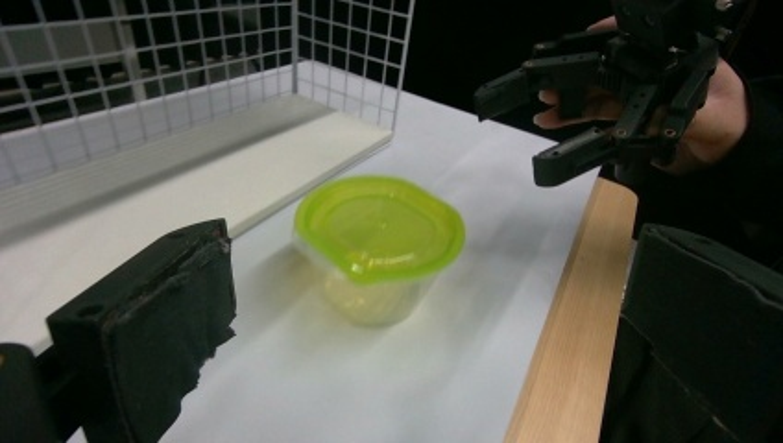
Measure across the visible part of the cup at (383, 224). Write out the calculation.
Actual size ≈ 9.9 cm
Opposite edges: (325, 293), (416, 186)
Size in pixels = sqrt((416 - 325)^2 + (293 - 186)^2) = 140 px
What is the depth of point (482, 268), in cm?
32.6
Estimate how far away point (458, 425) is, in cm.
21.8
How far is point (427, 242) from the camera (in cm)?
24.9
